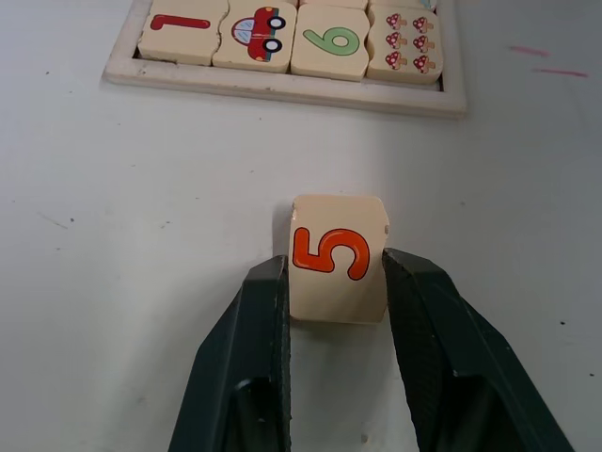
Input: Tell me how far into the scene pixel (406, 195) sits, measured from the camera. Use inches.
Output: Looks like 4.6 in.
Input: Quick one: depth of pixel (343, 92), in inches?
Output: 5.1 in from the camera.
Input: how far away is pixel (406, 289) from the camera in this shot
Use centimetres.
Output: It's roughly 8.1 cm from the lens.
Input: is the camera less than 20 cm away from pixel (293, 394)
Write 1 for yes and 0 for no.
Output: 1
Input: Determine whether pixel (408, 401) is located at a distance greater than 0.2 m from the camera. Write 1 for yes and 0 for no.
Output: 0
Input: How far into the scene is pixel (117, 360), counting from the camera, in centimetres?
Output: It's 9.2 cm away.
